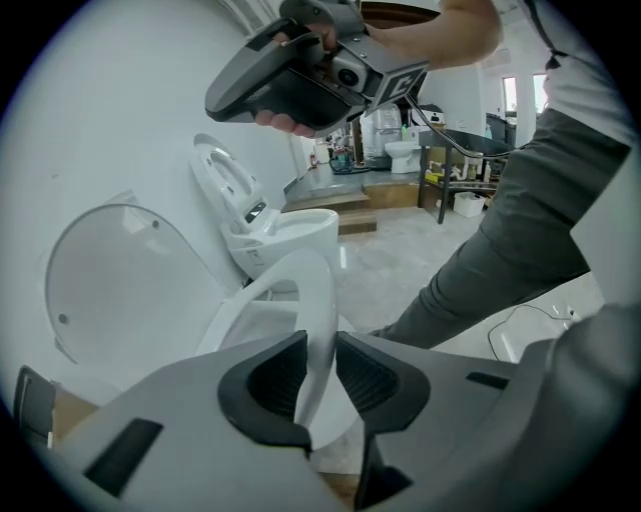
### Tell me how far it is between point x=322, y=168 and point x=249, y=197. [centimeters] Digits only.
363.5

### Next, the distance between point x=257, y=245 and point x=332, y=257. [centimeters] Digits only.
43.8

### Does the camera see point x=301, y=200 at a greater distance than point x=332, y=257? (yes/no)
yes

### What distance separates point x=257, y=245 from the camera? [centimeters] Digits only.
73.1

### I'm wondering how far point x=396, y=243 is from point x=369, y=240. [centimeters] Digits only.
23.6

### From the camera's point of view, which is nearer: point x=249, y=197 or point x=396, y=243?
point x=249, y=197

